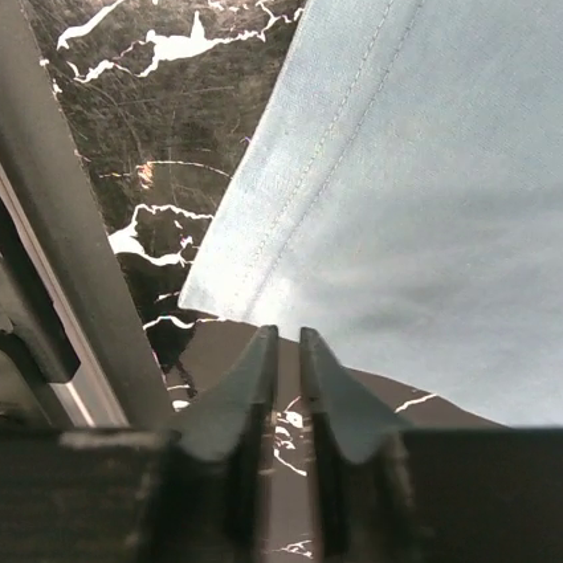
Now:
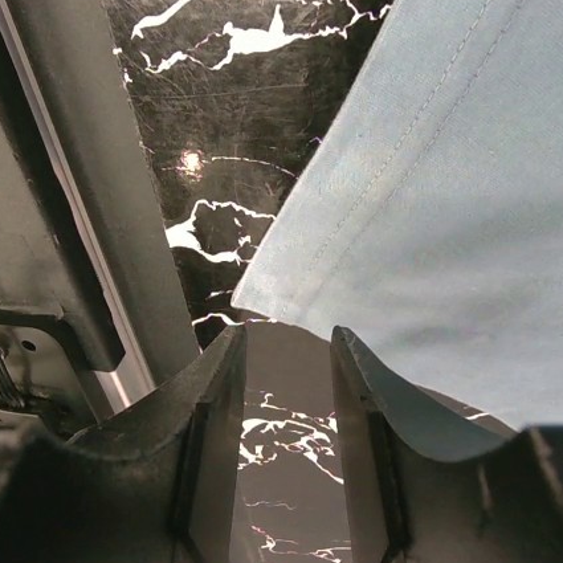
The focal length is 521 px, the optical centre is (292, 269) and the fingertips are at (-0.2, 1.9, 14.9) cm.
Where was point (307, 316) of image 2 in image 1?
[253, 312]
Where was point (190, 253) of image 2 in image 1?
[134, 258]
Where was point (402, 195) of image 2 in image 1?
[331, 188]
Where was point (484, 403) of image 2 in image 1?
[430, 384]
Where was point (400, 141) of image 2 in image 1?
[324, 136]
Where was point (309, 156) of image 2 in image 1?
[240, 156]
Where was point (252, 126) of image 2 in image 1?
[183, 130]
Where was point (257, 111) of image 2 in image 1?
[187, 115]
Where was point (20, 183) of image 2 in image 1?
out of view
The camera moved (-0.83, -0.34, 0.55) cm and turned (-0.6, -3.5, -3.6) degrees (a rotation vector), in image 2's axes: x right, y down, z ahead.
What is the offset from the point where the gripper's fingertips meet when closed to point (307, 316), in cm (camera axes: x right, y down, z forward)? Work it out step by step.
In image 1: (253, 312)
Lens distortion: small
Without the rotation = (253, 312) rotated by (0.6, 3.5, 3.6) degrees = (282, 305)
Parallax in x = 282 - 307 = -25 px
Pixels from centre = 282 - 292 = -10 px
Depth = (focal length * move right - pixels from centre * move ahead) / parallax = (521 * (-0.83) - (-10) * 0.55) / (-25) = (-432.43 - (-5.5)) / (-25) = -426.93 / (-25) = 17.1 cm
Right of the camera = (x - centre x) * depth / focal length = (307 - 292) * 17.1 / 521 = 0.5 cm
Down from the camera = (y - centre y) * depth / focal length = (316 - 269) * 17.1 / 521 = 1.5 cm
From the fingertips = (right, down, depth) - fingertips = (0.5, 1.5, 17.1) - (-0.2, 1.9, 14.9) = (0.7, -0.4, 2.2) cm
If I closed now, would that point be between the fingertips? no
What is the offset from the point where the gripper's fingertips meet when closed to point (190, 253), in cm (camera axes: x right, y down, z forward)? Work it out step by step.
In image 1: (134, 258)
Lens distortion: small
Without the rotation = (134, 258) rotated by (0.6, 3.5, 3.6) degrees = (169, 244)
Parallax in x = 169 - 190 = -21 px
Pixels from centre = 169 - 292 = -123 px
Depth = (focal length * move right - pixels from centre * move ahead) / parallax = (521 * (-0.83) - (-123) * 0.55) / (-21) = (-432.43 - (-67.65)) / (-21) = -364.78 / (-21) = 17.4 cm
Right of the camera = (x - centre x) * depth / focal length = (190 - 292) * 17.4 / 521 = -3.4 cm
Down from the camera = (y - centre y) * depth / focal length = (253 - 269) * 17.4 / 521 = -0.5 cm
From the fingertips = (right, down, depth) - fingertips = (-3.4, -0.5, 17.4) - (-0.2, 1.9, 14.9) = (-3.2, -2.4, 2.5) cm
If I closed now, would that point be between the fingertips? no
